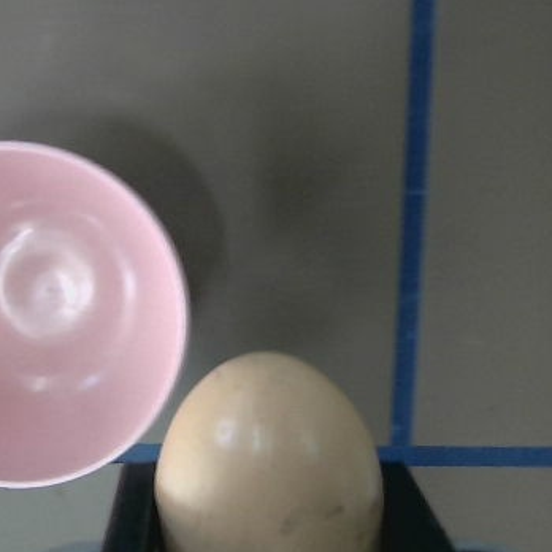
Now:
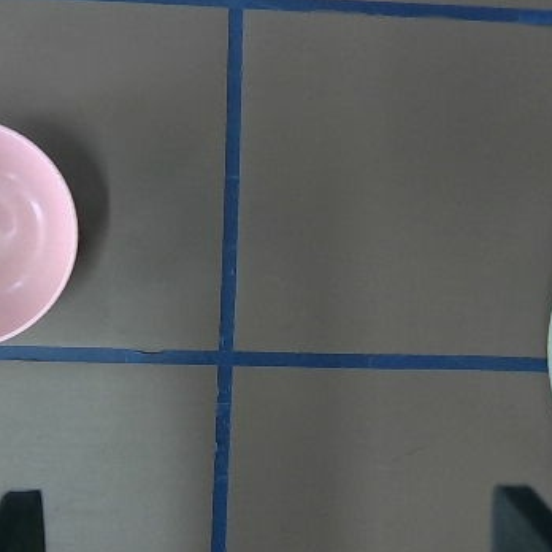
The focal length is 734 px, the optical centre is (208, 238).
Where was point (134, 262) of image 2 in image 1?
[266, 324]
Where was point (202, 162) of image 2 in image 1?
[366, 173]
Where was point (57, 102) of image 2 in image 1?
[145, 91]
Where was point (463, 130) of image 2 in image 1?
out of view
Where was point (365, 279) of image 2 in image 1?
out of view
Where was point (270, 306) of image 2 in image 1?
[469, 383]
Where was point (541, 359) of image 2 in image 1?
out of view
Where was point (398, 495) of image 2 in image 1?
out of view
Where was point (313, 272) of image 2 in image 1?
[536, 331]
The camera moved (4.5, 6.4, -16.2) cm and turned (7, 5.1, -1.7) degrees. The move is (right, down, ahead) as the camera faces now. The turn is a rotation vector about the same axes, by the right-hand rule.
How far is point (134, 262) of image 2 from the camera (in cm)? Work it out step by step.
In image 1: (266, 324)
Lens distortion: small
With the camera's turn undone = (266, 324) rotated by (-7, -5.1, 1.7) degrees = (197, 417)
Shift in y = 417 − 262 = 155 px
Pixels from centre = 417 − 238 = 179 px
Depth = (focal length × move down − pixels from centre × move ahead) ÷ shift = (734 × 6.4 − 179 × (-16.2)) ÷ 155 = (4697.6 − (-2899.8)) ÷ 155 = 7597.4 ÷ 155 = 49.0 cm
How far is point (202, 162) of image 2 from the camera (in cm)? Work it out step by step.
In image 1: (366, 173)
Lens distortion: small
With the camera's turn undone = (366, 173) rotated by (-7, -5.1, 1.7) degrees = (299, 267)
Shift in y = 267 − 162 = 105 px
Pixels from centre = 267 − 238 = 29 px
Depth = (focal length × move down − pixels from centre × move ahead) ÷ shift = (734 × 6.4 − 29 × (-16.2)) ÷ 105 = (4697.6 − (-469.8)) ÷ 105 = 5167.4 ÷ 105 = 49.2 cm
